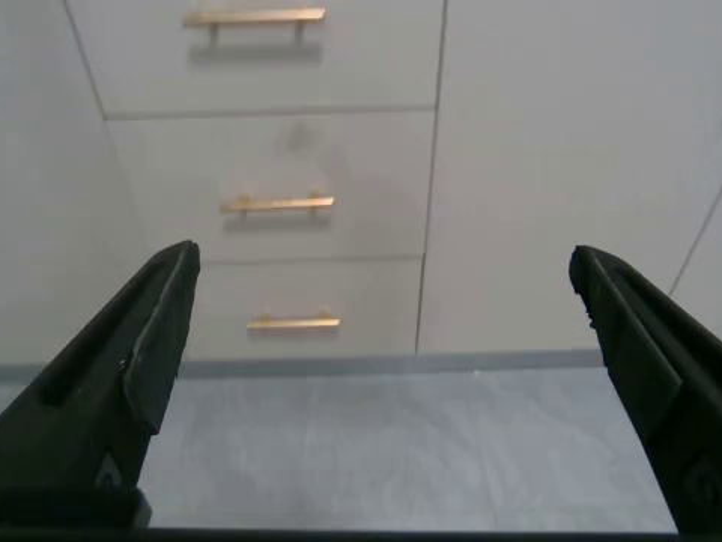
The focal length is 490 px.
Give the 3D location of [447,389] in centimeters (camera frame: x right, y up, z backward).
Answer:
(16.2, -22.3, -93.0)

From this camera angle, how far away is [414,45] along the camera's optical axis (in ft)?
1.78

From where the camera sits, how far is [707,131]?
64.1cm

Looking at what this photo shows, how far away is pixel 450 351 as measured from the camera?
35.82 inches

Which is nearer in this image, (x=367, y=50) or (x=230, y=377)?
(x=367, y=50)

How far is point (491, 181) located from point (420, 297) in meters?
0.23

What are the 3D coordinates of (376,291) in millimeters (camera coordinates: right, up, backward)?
(24, -33, -794)

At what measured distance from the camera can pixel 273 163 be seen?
0.63 m

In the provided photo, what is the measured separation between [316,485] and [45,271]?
549 mm

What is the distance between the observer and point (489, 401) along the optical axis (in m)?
0.91

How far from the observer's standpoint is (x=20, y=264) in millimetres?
734

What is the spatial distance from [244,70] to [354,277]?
0.35 m

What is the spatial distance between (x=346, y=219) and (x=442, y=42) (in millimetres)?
261

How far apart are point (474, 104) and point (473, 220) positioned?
17.6 cm

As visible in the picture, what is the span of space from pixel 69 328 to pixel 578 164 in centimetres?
85.1

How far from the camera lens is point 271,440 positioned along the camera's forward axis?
87.0 centimetres

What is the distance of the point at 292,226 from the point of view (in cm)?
70.0

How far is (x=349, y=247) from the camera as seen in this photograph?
731 mm

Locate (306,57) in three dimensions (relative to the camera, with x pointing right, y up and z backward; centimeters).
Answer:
(-6.2, 23.7, -54.4)
